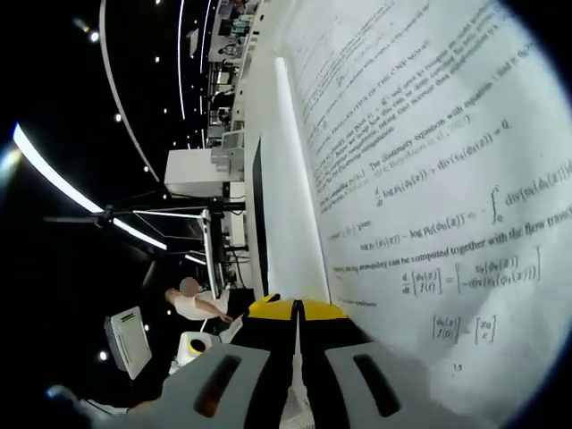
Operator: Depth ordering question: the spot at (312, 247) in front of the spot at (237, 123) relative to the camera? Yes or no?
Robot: Yes.
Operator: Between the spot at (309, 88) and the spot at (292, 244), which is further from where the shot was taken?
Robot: For the spot at (292, 244) versus the spot at (309, 88), the deeper object is the spot at (292, 244).
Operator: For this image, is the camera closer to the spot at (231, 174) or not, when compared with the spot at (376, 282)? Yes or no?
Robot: No.
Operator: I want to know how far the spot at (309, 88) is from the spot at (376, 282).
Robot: The 3D distance between the spot at (309, 88) and the spot at (376, 282) comes to 115 mm.
